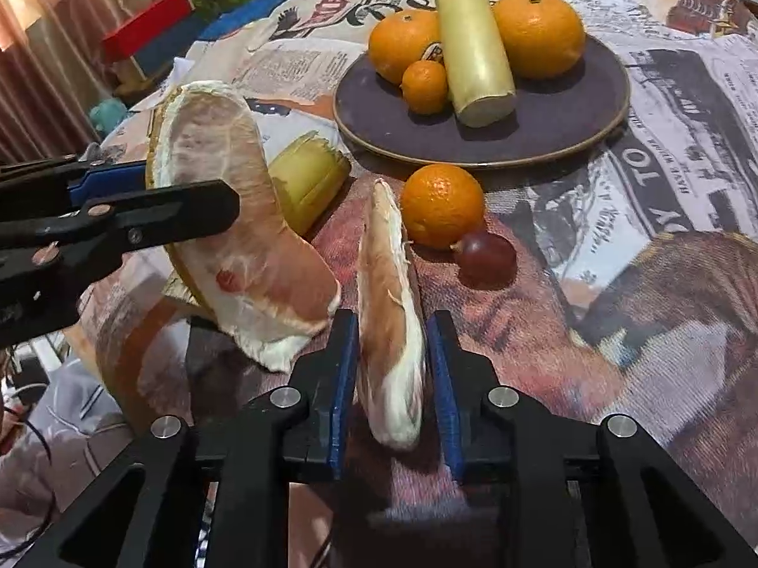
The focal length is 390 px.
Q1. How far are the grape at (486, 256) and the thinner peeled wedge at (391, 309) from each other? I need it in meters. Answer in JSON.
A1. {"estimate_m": 0.053}

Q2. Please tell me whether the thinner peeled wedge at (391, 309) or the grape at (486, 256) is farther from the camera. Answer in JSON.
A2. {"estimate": "grape"}

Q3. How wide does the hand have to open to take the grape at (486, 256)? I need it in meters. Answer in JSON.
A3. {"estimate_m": 0.025}

